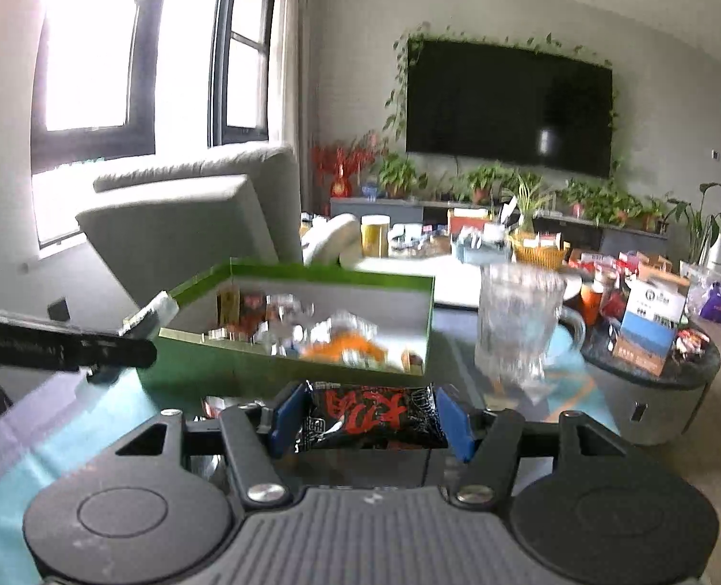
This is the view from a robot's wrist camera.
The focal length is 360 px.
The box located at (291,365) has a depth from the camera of 24.4cm.
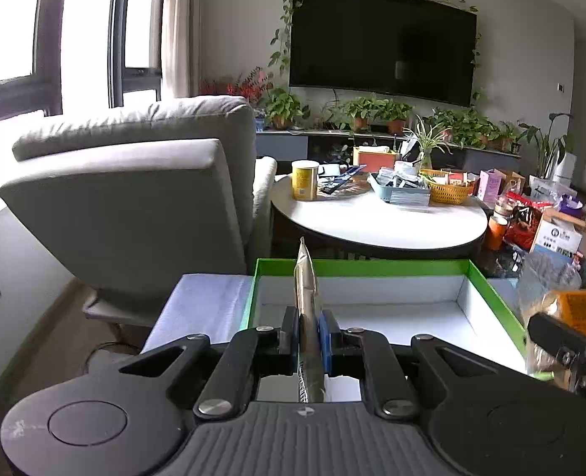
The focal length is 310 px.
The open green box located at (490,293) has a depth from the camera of 31.3cm.
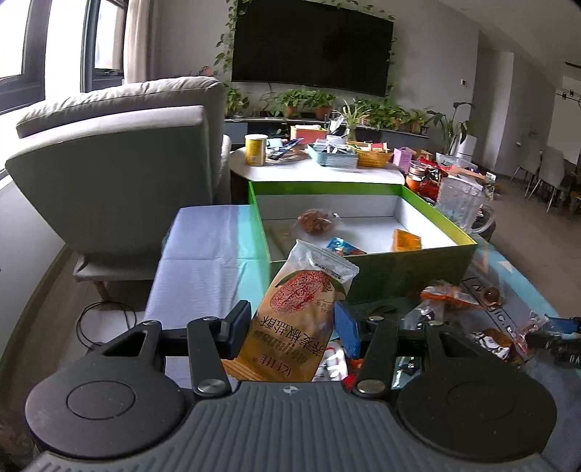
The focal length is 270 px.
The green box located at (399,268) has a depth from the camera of 28.3cm.
